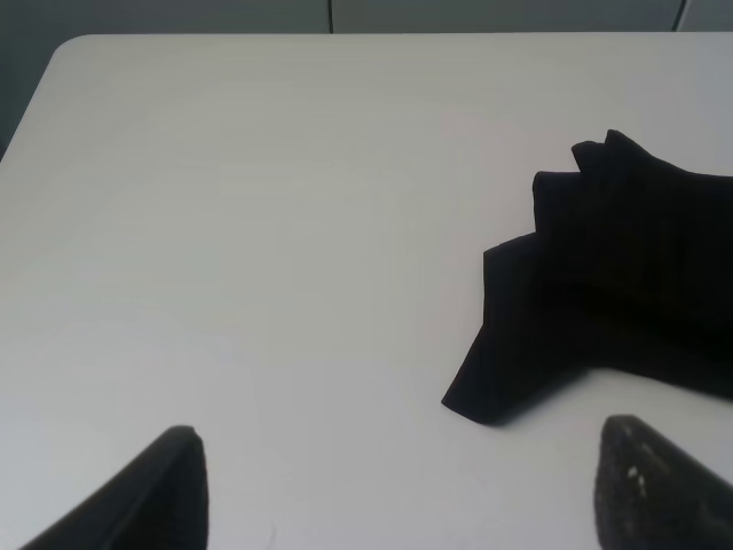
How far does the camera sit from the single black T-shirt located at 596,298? 46cm
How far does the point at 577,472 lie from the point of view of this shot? 41cm
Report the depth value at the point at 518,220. 53cm
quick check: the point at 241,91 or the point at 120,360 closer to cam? The point at 120,360
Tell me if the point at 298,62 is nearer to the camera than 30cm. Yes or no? No
